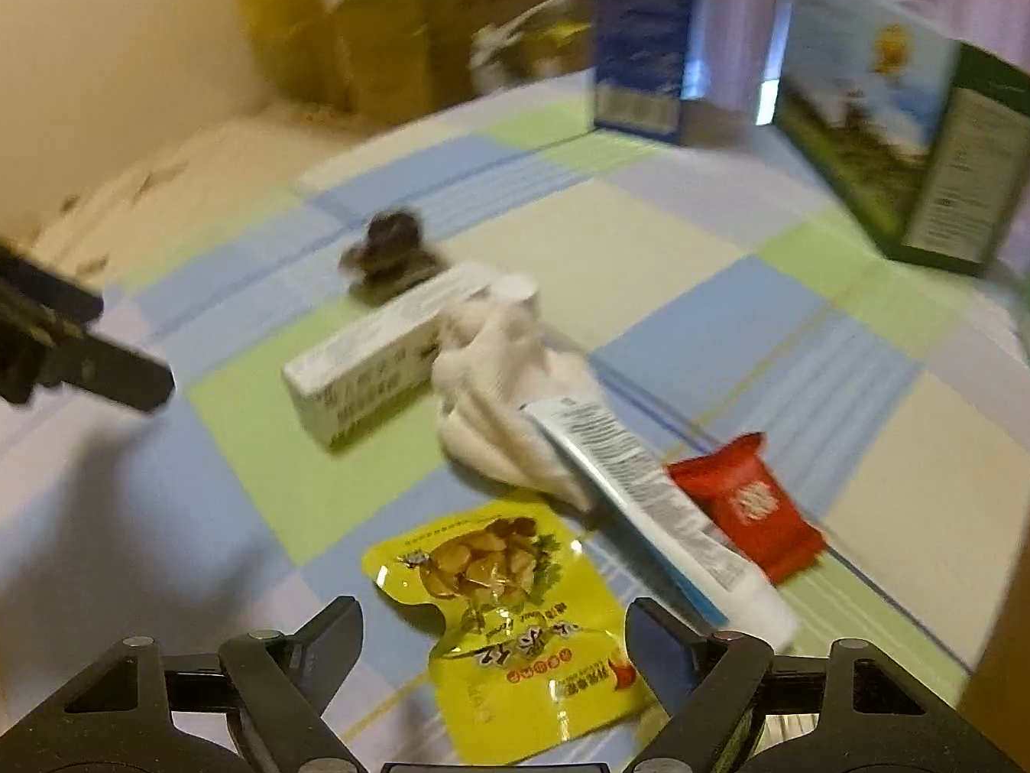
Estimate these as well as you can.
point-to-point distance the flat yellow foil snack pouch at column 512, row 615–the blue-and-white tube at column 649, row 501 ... 6.8 cm.
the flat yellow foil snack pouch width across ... 7.2 cm.
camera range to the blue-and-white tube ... 21.4 cm.
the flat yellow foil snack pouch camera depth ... 20.3 cm.
